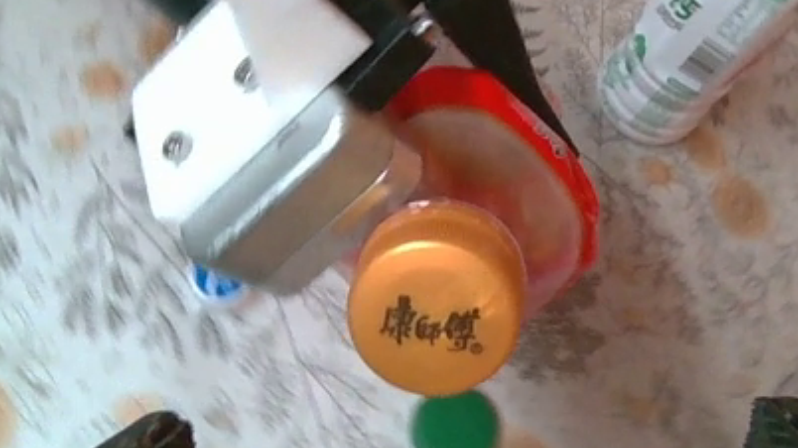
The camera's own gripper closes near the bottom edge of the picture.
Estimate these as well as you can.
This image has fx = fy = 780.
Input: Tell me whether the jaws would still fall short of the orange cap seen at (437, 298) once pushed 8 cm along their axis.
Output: No
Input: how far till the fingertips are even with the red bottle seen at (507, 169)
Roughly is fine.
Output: 8 cm.
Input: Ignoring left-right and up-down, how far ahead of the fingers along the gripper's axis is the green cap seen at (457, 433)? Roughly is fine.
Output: Looks like 19 cm.
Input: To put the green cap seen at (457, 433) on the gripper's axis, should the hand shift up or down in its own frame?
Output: It's down.
